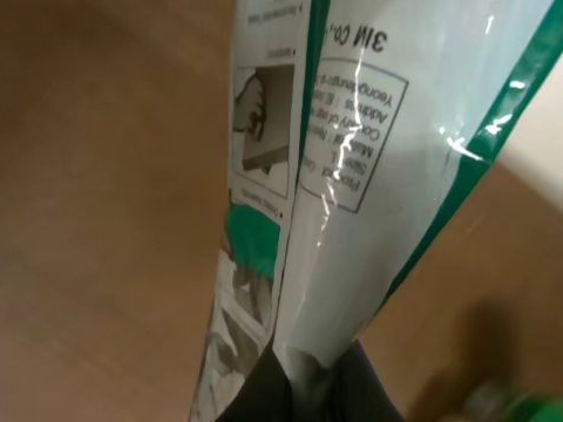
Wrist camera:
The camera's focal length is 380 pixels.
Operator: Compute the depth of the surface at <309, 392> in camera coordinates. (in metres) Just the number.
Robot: 0.068
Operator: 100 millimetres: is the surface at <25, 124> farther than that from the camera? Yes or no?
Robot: yes
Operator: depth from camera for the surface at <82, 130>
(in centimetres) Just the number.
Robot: 35.6
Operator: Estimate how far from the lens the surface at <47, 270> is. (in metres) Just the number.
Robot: 0.327
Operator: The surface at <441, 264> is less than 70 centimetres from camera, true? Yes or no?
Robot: yes
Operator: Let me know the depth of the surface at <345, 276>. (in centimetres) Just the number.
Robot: 6.8
